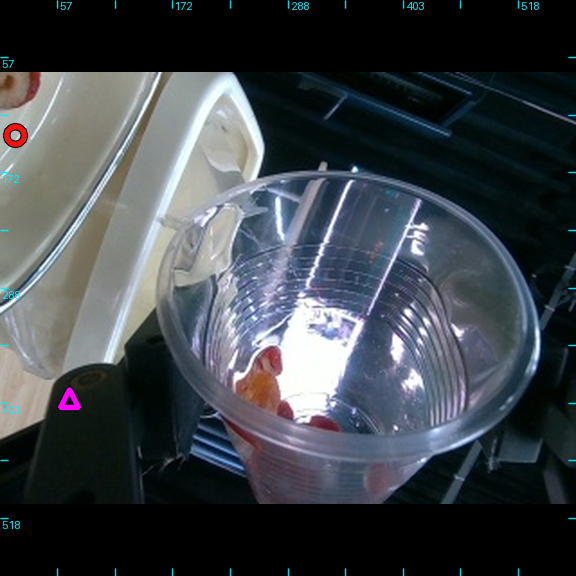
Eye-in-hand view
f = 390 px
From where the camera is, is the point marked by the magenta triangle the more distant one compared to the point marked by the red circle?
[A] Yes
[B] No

[B]

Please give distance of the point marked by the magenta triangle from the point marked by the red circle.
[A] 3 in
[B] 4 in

[B]

